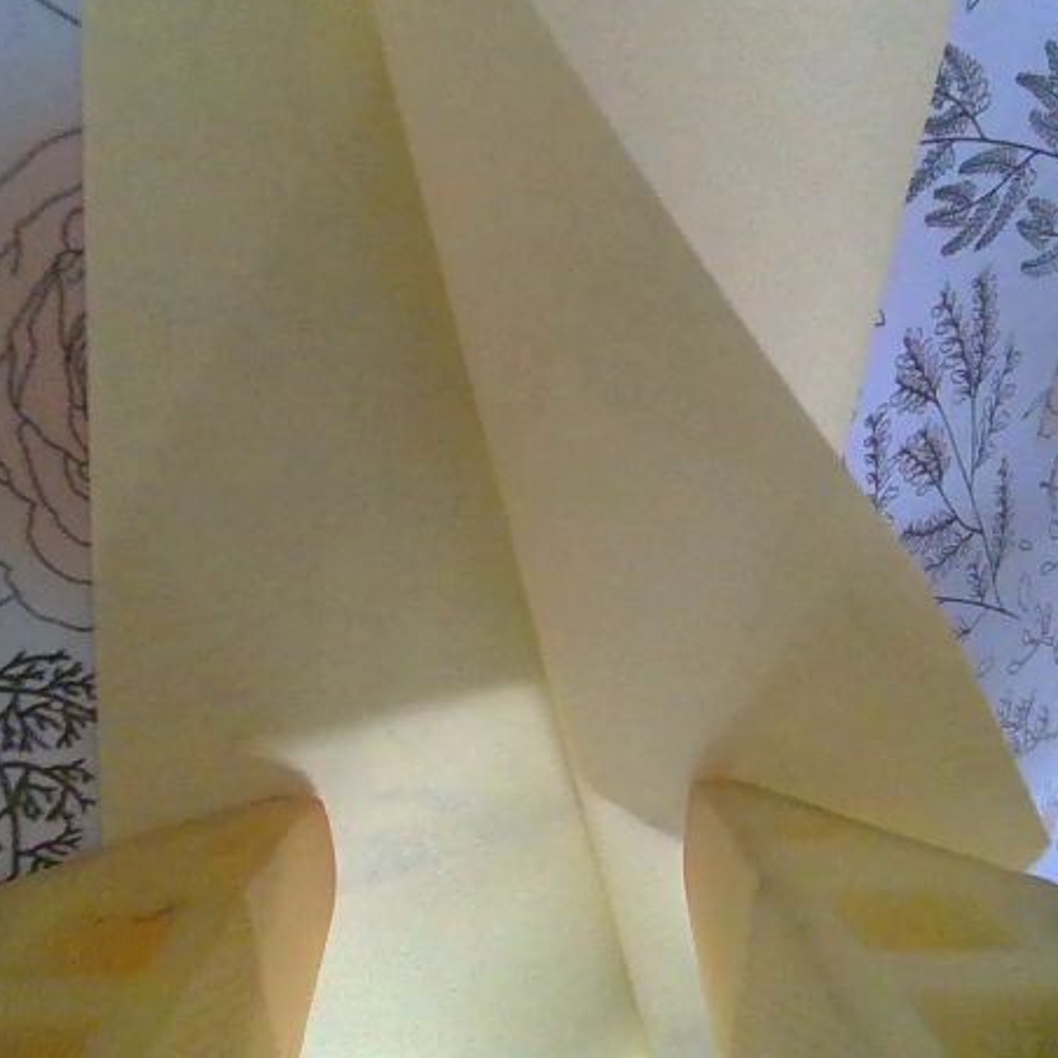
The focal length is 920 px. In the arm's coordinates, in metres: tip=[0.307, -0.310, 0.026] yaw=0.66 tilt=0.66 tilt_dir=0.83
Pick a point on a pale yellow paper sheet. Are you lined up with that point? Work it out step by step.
Pale yellow paper sheet: pixel (317, 619)
Going straight down, the gripper lands at: (451, 788)
Gap right in the picture: about -0.013 m
Gap up in the picture: about 0.025 m
Picture right, in the arm's axes = (cos(yaw), sin(yaw)) = (cos(0.66), sin(0.66)) = (0.790, 0.613)
Picture up, in the arm's axes = (-sin(yaw), cos(yaw)) = (-0.613, 0.790)
Move = gap right * picture right + gap up * picture up = -0.013 * (0.790, 0.613) + 0.025 * (-0.613, 0.790) = (-0.026, 0.012) m
Target = tip + move = (0.307, -0.310) + (-0.026, 0.012) = (0.281, -0.298) m
Length of the move = sqrt((-0.026)^2 + 0.012^2) = 0.029 m
Lined up (within 0.02 m)? 0.029 >= 0.02, so no
